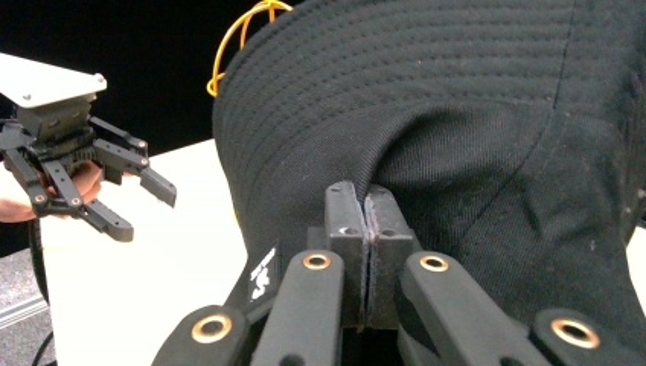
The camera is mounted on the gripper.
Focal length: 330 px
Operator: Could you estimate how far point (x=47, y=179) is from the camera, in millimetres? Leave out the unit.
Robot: 266
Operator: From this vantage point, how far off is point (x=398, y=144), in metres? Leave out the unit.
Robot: 0.125
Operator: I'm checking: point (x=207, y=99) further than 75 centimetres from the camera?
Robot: yep
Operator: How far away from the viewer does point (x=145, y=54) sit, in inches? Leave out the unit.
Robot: 41.7
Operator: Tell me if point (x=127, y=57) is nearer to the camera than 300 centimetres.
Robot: yep
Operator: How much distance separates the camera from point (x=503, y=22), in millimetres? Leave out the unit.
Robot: 130
